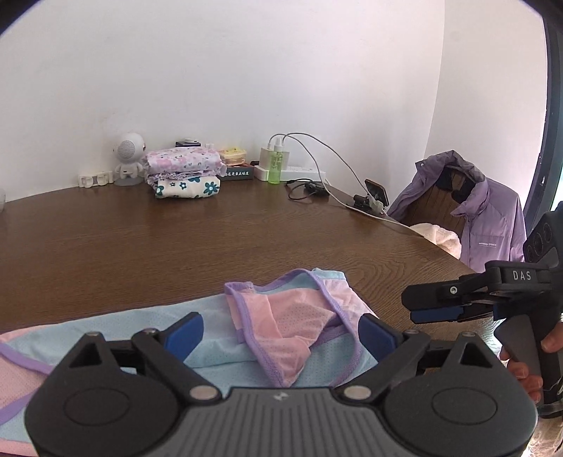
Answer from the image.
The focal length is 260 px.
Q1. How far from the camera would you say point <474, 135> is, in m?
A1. It's 0.907 metres away.

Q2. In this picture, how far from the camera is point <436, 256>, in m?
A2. 0.443 metres, roughly.

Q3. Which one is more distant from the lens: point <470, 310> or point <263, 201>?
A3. Probably point <263, 201>.

